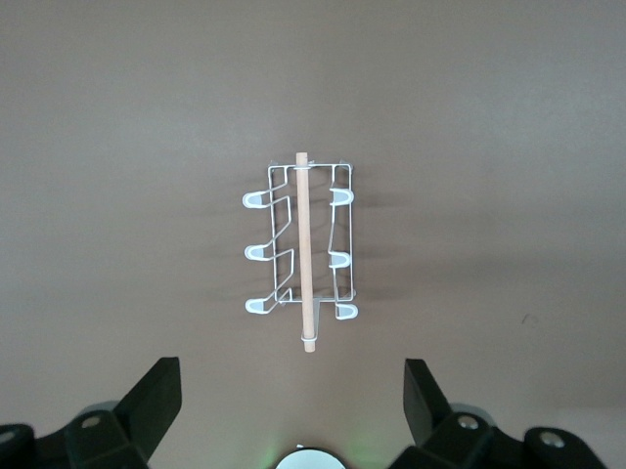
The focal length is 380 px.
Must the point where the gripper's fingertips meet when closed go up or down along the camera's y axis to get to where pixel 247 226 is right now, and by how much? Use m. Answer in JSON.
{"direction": "up", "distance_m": 0.083}

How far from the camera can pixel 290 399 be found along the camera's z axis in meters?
0.697

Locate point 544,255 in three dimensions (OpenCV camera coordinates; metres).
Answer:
(0.380, 0.028, 0.626)

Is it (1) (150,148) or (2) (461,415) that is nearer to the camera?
(2) (461,415)

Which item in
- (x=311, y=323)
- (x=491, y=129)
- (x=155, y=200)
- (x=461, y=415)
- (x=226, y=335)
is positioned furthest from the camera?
(x=226, y=335)

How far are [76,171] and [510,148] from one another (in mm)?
712

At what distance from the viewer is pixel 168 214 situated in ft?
2.101

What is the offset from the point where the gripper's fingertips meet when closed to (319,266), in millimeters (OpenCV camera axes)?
(16, -15, 481)

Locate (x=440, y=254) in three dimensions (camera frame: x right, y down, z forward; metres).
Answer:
(0.208, 0.026, 0.633)

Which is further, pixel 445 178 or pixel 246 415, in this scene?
pixel 246 415

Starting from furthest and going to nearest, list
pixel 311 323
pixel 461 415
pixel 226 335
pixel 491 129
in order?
pixel 226 335
pixel 491 129
pixel 311 323
pixel 461 415

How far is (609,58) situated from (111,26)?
0.765m

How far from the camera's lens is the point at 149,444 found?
0.400 ft

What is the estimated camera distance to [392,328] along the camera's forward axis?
2.171 feet

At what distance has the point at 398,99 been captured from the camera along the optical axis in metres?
0.590

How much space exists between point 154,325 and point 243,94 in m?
0.433

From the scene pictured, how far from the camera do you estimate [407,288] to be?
647 millimetres

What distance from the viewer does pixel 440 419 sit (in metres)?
0.115

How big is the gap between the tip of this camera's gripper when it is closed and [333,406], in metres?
0.588

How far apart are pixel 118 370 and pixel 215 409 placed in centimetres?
19.4

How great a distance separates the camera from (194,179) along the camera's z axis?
62.8cm

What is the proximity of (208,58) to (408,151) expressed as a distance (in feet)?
1.141

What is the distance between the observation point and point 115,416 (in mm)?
111

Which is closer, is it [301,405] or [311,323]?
[311,323]

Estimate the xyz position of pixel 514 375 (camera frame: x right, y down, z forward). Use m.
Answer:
(0.352, 0.244, 0.669)

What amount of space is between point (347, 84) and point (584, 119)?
373 mm

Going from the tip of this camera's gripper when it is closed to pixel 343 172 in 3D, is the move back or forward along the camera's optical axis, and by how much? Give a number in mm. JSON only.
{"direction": "forward", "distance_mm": 448}
